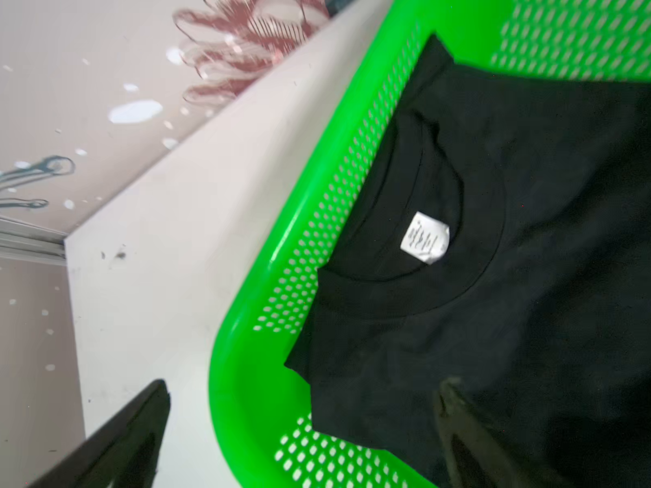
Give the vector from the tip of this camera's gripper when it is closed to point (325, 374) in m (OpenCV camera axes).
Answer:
(0.007, 0.038, 0.101)

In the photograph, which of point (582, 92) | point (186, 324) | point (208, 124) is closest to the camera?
point (582, 92)

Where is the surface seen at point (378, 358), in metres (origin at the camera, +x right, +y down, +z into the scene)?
(0.036, 0.076, 0.199)

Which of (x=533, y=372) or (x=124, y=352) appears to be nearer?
(x=533, y=372)

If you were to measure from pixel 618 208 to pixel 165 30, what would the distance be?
422 mm

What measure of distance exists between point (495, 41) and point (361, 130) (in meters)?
0.130

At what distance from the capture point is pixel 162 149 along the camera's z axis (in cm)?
39.7

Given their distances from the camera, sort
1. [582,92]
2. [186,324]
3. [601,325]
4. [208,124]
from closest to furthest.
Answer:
[601,325]
[582,92]
[186,324]
[208,124]

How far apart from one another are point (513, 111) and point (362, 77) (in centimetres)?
11.2

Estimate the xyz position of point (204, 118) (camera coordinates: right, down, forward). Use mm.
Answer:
(-181, -174, 388)

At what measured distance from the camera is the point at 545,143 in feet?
0.652

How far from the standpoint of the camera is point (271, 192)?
0.307 m

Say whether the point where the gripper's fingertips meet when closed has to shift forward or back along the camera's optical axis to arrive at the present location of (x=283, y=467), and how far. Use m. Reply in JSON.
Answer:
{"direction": "forward", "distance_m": 0.071}

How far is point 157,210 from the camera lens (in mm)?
356

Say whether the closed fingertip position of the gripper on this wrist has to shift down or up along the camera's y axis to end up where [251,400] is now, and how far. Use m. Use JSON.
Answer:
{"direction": "down", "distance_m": 0.049}

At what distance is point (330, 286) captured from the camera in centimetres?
21.3

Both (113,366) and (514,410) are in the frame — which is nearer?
(514,410)

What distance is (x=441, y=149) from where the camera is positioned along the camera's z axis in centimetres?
21.1

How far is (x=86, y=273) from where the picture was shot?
1.226ft

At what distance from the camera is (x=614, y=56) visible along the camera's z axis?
19.0 cm

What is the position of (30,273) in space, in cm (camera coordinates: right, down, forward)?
(-46.4, 4.4, 39.3)

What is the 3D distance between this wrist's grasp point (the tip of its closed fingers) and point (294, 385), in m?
0.129

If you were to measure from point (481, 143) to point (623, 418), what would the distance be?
0.543 feet

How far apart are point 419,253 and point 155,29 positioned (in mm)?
350

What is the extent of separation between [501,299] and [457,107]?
132 millimetres

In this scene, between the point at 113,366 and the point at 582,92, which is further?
the point at 113,366

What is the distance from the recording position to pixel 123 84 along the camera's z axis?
310 millimetres
